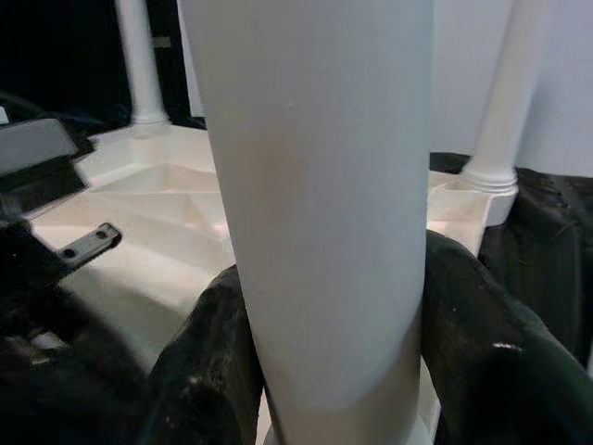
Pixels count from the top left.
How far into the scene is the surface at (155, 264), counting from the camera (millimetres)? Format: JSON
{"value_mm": 318}
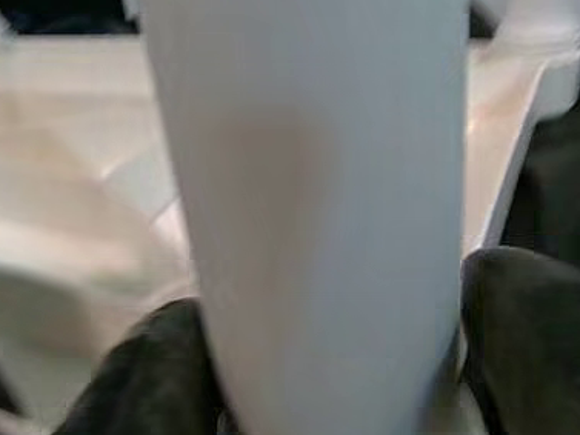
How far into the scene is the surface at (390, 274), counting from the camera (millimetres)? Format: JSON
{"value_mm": 62}
